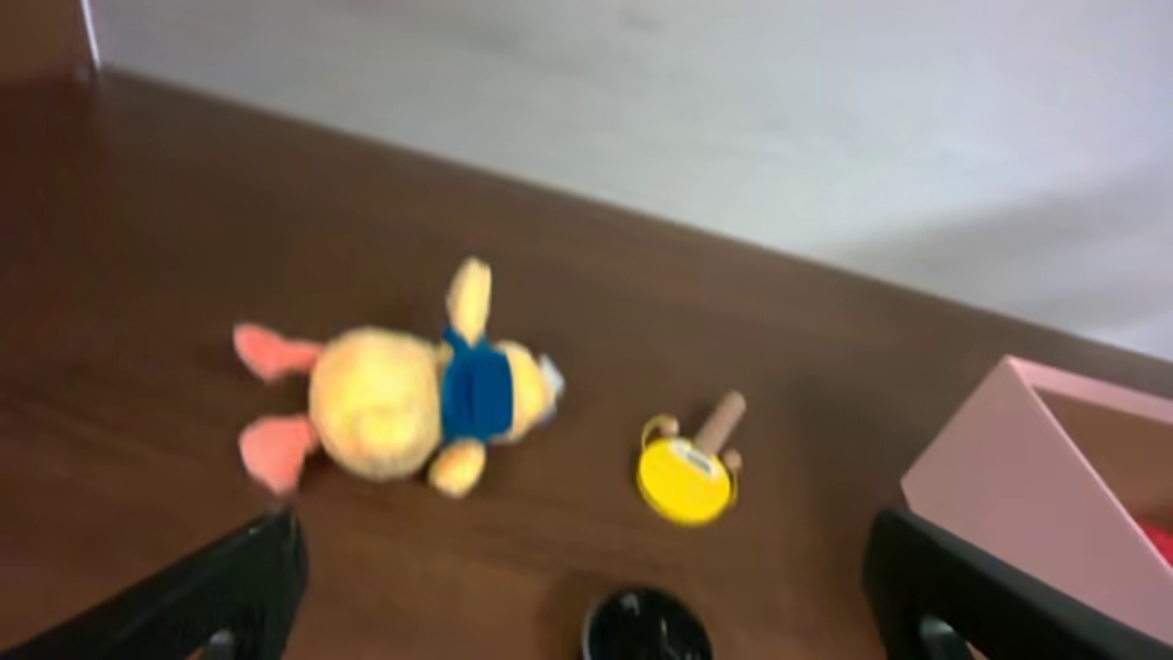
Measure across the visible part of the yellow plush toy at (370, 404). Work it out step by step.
True size: about 14.0 cm
Endpoints: (240, 442), (534, 357)
Apparent size = sqrt((534 - 240)^2 + (442 - 357)^2) = 306 px
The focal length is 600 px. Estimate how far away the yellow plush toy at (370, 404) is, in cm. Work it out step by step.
Distance from the camera = focal length * true size / apparent size = 600 * 14.0 / 306 = 27.5 cm
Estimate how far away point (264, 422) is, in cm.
27.4
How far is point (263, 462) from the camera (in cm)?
26.0
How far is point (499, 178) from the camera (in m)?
0.603
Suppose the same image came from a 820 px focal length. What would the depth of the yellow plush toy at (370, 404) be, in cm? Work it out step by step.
Distance from the camera = focal length * true size / apparent size = 820 * 14.0 / 306 = 37.5 cm
